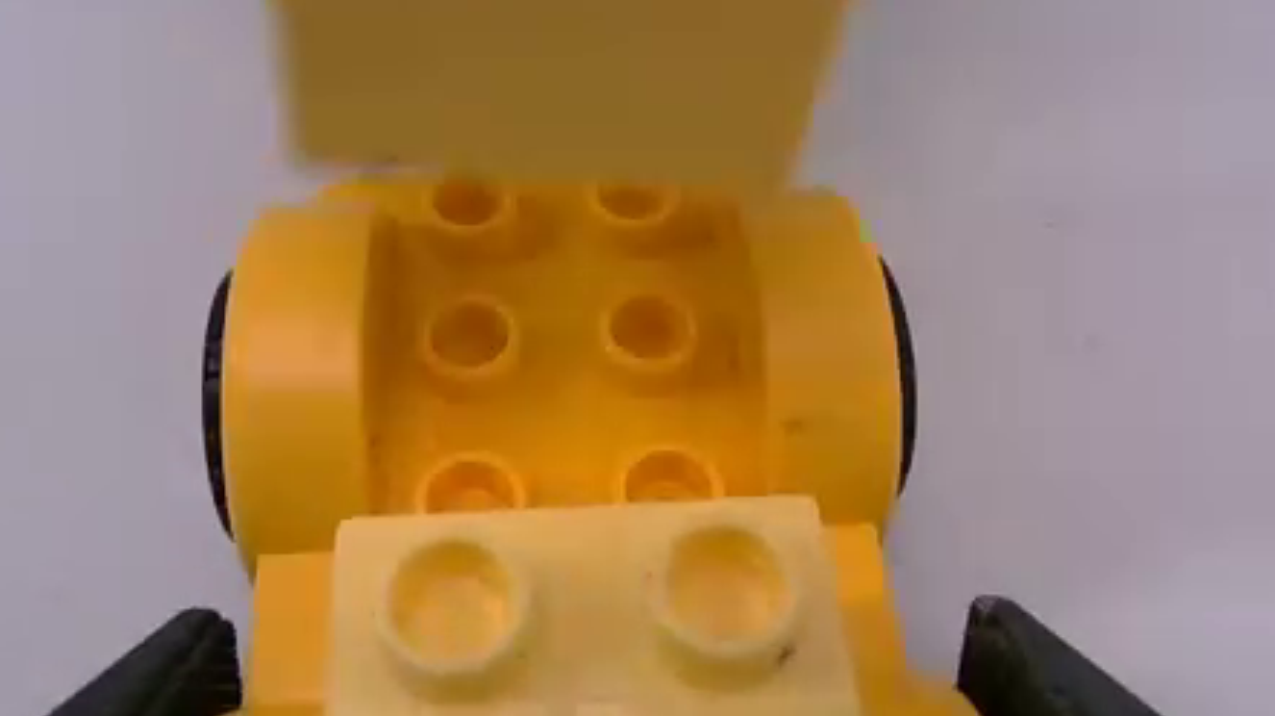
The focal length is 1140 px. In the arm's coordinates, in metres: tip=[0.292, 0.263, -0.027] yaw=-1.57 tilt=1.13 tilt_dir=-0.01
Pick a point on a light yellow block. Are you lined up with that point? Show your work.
Light yellow block: at (589, 708)
Going straight down, the gripper lands at: (594, 670)
Offset right in the image ≈ -0.001 m
Offset up in the image ≈ -0.012 m
Image right, in the arm's axes = (cos(yaw), sin(yaw)) = (cos(-1.57), sin(-1.57)) = (0.001, -1.000)
Image up, in the arm's axes = (-sin(yaw), cos(yaw)) = (1.000, 0.001)
Move = offset right × image right + offset up × image up = -0.001 × (0.001, -1.000) + (-0.012) × (1.000, 0.001) = (-0.012, 0.001) m
New position = tip + move = (0.292, 0.263) + (-0.012, 0.001) = (0.280, 0.264) m
Length of the move = √((-0.012)² + 0.001²) = 0.012 m
Lined up (within 0.02 m)? 0.012 < 0.02, so yes
